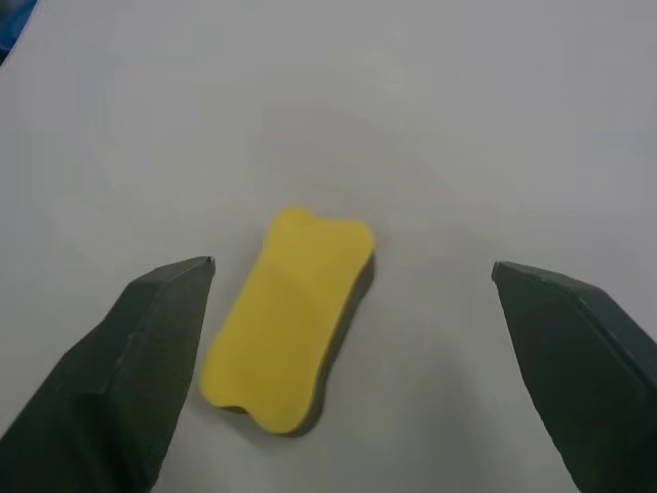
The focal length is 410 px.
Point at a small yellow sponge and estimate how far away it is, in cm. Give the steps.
Location: (287, 340)
Endpoints: (250, 416), (328, 219)
Span in pixels = √((328 − 250)² + (416 − 219)²) = 212 px
Actual span ≈ 6.3 cm
Distance = focal length × actual span ÷ span in pixels = 410 × 6.3 ÷ 212 = 12.2 cm
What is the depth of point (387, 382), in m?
0.109
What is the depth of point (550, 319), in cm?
7.5
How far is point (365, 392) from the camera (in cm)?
11.2
